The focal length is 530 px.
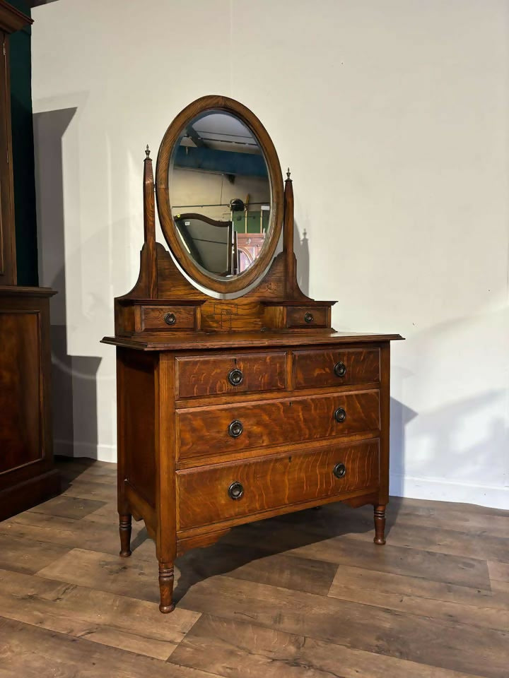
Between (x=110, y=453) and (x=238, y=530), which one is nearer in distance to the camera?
(x=238, y=530)

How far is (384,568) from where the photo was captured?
210cm

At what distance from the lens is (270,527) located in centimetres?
250

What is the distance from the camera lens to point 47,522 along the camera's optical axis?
2.57 metres

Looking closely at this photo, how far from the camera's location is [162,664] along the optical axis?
1.54 m

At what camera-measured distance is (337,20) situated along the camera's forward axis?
115 inches

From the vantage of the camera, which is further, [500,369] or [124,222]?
[124,222]

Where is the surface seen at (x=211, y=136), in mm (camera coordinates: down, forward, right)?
(-905, 2352, -191)

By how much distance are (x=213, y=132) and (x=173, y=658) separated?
80.3 inches

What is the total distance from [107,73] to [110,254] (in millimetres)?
1164

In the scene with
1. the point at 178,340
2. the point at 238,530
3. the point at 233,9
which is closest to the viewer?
the point at 178,340

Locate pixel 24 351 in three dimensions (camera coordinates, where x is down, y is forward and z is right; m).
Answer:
(0.07, 2.77, -1.21)

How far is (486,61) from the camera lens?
8.76 feet

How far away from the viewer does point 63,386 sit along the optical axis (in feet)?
12.0

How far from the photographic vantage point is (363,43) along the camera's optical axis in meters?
2.88

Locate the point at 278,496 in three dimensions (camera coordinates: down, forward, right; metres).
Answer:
(0.60, 1.99, 0.09)

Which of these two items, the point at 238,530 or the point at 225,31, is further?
the point at 225,31

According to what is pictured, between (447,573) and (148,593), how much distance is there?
1153 mm

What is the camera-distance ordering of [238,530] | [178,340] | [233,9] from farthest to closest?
[233,9]
[238,530]
[178,340]

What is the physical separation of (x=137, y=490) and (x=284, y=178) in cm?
195

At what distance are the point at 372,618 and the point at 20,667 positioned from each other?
110 centimetres

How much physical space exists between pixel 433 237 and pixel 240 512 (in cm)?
180

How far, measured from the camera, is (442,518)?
103 inches
